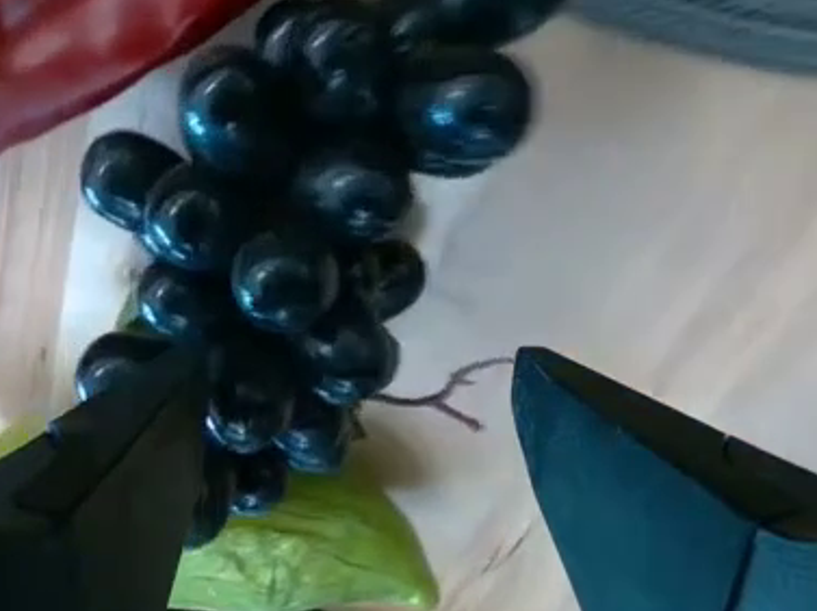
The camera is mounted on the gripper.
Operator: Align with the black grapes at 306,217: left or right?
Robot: left
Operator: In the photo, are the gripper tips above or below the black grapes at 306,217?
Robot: below
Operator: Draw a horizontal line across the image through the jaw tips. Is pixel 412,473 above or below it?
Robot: below
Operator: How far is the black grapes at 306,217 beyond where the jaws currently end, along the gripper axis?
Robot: 0.4 in
